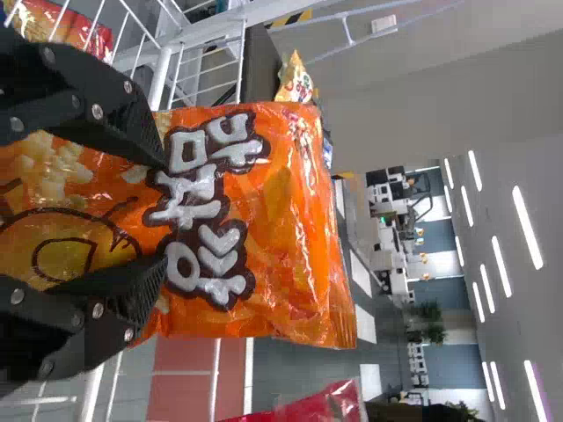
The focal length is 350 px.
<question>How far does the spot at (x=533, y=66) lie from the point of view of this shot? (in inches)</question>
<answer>58.8 inches.</answer>
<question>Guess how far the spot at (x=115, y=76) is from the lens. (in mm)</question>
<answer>133 millimetres.</answer>
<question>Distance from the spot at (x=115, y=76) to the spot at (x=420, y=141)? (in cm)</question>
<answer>204.6 centimetres.</answer>
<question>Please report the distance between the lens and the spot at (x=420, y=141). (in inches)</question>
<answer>77.6 inches.</answer>
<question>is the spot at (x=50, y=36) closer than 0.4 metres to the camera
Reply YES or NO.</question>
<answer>YES.</answer>
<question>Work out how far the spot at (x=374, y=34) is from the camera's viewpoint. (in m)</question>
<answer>1.578 metres.</answer>
